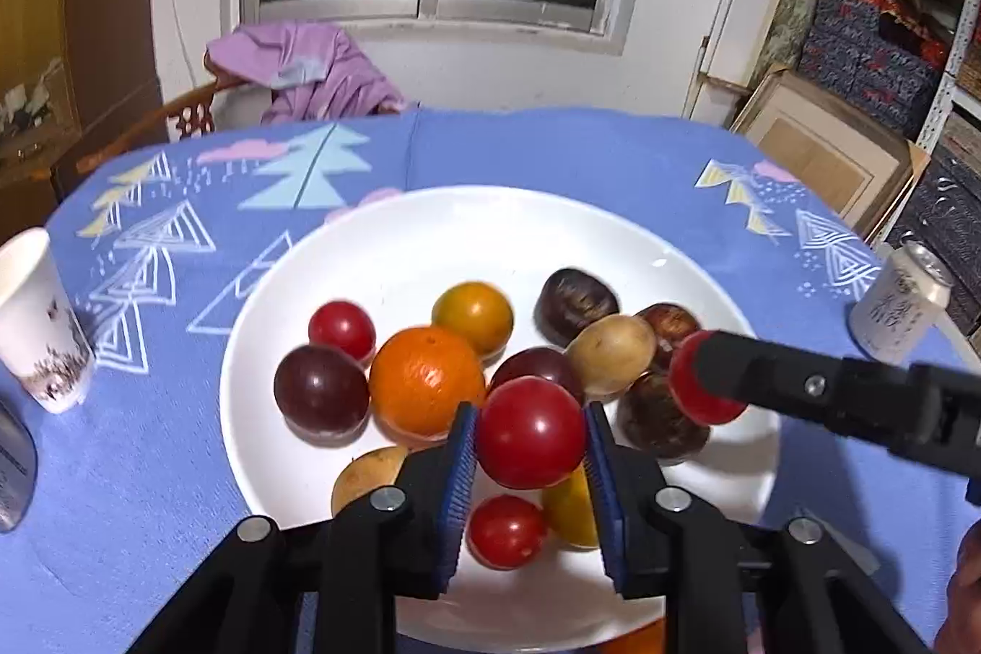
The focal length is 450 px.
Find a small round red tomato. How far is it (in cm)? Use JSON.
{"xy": [533, 432], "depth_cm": 10.9}
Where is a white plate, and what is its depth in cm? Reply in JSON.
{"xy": [396, 253], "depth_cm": 25.0}
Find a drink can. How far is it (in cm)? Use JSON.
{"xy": [909, 291], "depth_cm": 23.6}
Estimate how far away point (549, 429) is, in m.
0.110
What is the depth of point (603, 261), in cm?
27.3
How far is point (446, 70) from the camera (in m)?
1.112
